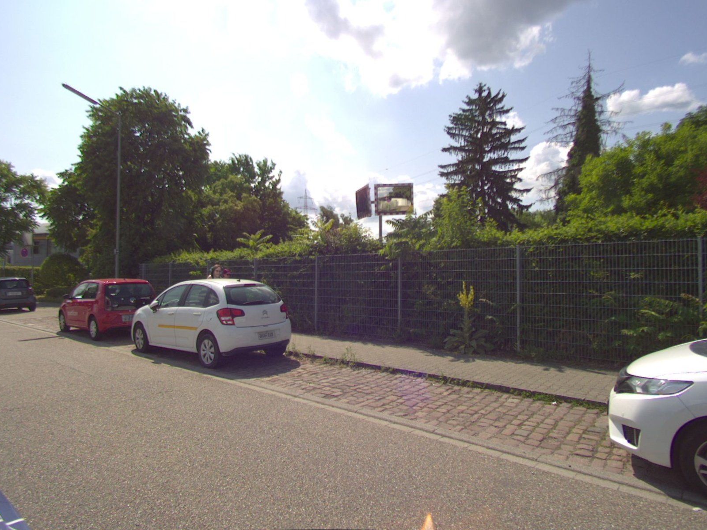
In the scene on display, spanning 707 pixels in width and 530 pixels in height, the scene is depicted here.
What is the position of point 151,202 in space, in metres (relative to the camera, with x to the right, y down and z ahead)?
(-11.32, -3.41, 24.05)

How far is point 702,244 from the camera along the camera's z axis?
6.87 meters

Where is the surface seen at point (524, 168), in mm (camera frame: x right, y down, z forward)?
(16855, -9315, 44604)

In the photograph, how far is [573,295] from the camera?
26.2 ft

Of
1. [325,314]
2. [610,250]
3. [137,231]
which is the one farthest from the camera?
[137,231]

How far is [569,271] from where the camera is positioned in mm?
7953

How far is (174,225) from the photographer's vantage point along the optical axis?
72.3 ft

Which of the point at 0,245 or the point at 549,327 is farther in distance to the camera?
the point at 0,245

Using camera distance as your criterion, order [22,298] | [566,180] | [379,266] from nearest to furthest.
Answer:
[379,266]
[22,298]
[566,180]

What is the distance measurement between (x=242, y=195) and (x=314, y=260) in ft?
57.7

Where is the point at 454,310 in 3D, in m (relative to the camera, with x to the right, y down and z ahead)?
(2.01, 0.89, 8.97)

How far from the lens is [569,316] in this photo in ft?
26.0

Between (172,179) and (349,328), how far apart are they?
16.1 metres

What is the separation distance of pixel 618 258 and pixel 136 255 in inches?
886

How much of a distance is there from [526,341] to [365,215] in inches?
182

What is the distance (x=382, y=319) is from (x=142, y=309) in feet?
17.4

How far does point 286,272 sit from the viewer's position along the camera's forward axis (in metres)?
12.7

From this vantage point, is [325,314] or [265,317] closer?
[265,317]

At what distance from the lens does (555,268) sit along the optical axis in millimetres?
8049

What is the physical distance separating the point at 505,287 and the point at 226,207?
763 inches

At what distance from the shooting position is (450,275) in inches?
385

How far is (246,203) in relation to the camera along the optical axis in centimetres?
2650

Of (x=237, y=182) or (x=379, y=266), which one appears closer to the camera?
(x=379, y=266)
